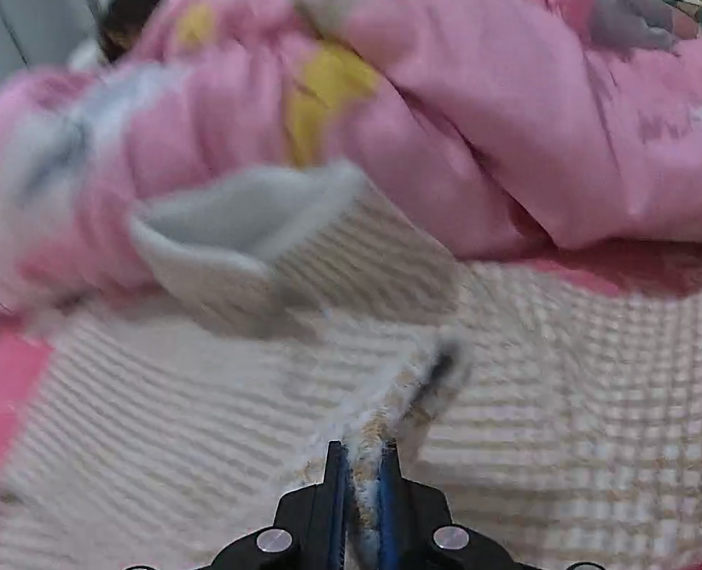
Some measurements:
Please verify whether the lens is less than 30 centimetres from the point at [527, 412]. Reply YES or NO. YES
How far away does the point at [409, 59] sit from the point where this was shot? 30.2 centimetres
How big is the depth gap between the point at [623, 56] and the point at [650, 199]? 12.3 centimetres
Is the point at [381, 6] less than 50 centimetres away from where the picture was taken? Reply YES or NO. YES
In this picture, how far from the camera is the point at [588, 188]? 27.0 centimetres
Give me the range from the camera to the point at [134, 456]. 28.3 centimetres
